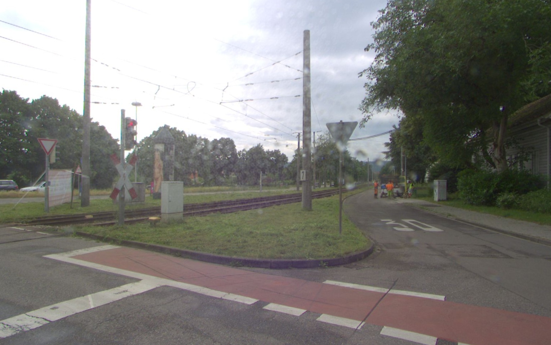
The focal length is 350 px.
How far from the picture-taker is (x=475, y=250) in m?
8.87

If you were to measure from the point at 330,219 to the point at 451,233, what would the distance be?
12.5ft

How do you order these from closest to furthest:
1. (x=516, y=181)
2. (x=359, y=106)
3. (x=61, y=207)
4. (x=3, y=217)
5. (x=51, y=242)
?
(x=51, y=242)
(x=3, y=217)
(x=61, y=207)
(x=516, y=181)
(x=359, y=106)

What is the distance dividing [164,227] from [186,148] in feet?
219

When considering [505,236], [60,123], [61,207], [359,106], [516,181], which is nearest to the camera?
[505,236]

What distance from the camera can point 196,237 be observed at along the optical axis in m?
8.11

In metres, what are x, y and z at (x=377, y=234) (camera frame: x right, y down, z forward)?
(3.22, 1.88, 11.57)

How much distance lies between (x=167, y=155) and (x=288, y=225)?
1638 cm

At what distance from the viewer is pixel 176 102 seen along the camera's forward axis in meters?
20.2

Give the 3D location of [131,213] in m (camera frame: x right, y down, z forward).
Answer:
(-6.80, 1.87, 16.29)

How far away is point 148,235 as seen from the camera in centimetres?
873

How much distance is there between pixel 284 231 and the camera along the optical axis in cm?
994

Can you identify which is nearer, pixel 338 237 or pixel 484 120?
pixel 338 237

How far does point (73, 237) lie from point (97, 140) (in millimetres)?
53682

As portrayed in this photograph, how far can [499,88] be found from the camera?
19464 mm

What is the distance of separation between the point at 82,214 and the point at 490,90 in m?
21.6

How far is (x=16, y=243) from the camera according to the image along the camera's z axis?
26.6ft

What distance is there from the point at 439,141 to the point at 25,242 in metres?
23.9

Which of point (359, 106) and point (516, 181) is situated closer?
point (516, 181)

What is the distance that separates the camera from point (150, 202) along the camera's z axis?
2222 cm

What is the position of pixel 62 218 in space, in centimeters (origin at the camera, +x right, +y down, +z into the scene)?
(-916, 189, 1458)

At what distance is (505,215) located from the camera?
15957mm
